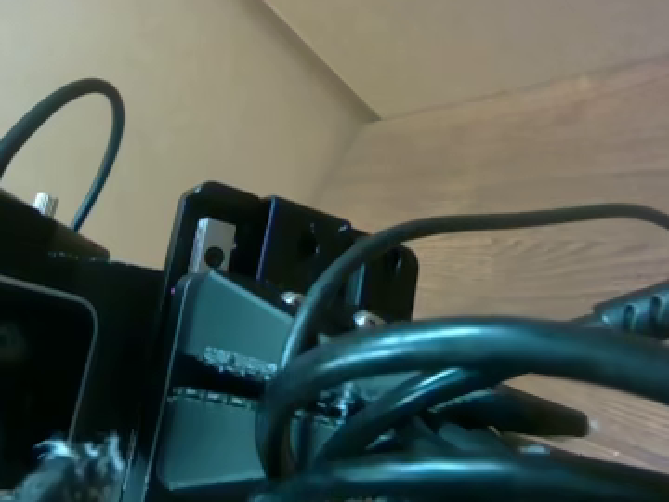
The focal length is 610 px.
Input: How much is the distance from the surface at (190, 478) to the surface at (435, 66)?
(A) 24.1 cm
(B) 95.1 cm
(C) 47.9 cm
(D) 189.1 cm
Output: B
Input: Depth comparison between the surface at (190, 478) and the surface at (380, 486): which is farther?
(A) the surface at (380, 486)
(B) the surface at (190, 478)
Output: B
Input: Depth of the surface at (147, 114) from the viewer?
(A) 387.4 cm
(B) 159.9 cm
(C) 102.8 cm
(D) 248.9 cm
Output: C
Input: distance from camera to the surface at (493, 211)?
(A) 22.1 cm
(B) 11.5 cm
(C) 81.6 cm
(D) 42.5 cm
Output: C
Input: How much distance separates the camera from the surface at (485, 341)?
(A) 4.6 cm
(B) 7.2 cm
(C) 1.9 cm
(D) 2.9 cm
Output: B
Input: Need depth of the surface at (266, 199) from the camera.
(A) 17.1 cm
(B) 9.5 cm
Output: A
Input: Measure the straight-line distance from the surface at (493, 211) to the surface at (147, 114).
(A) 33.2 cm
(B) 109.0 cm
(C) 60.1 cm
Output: C
